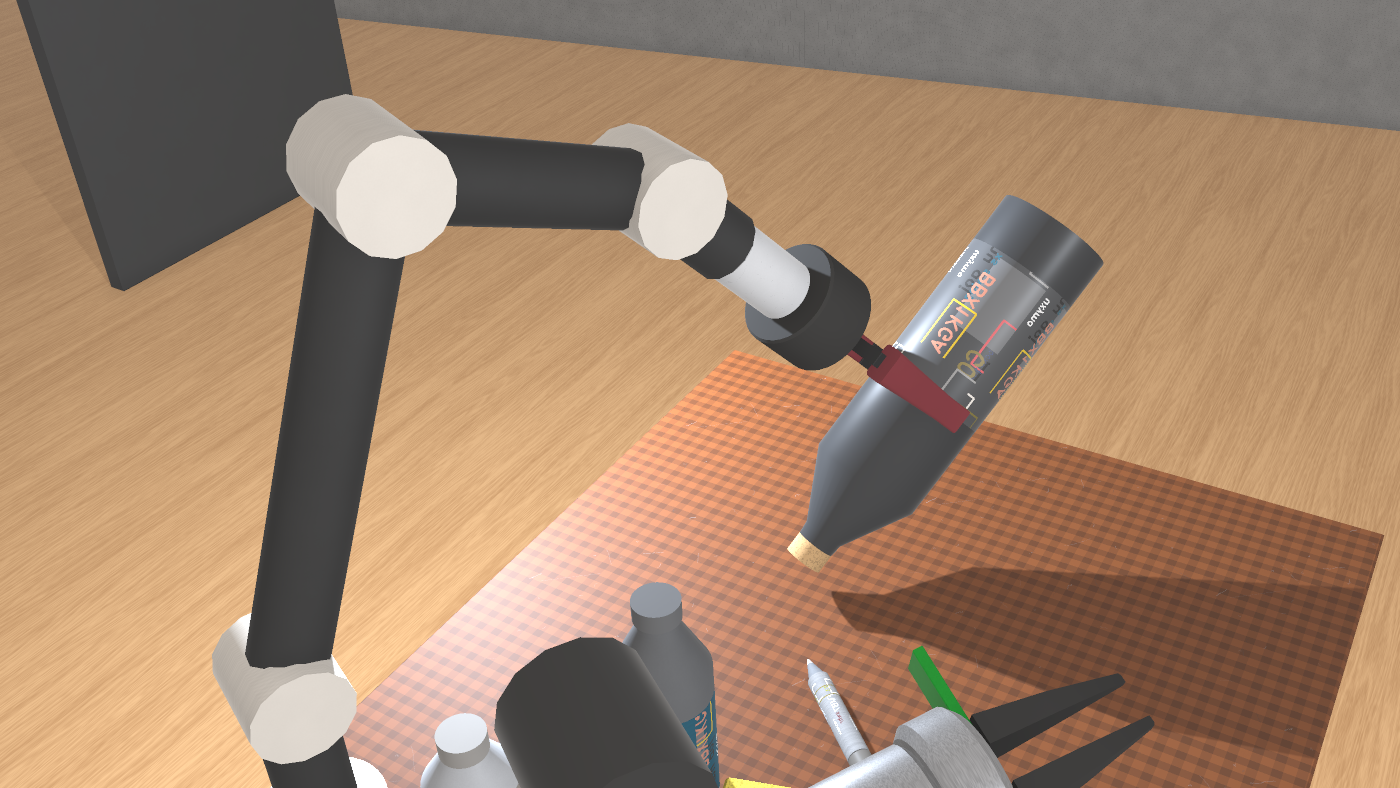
Tell me the distance from the camera to the bottle at (961, 358). Use inches. 38.1 inches.
Tell me the distance from the camera to the point at (975, 91). Use inches. 145.3 inches.
Tell me the distance from the camera to the marker at (837, 715). Use inches. 36.0 inches.
Tell me the distance from the camera to the point at (642, 253). Use inches. 118.0 inches.
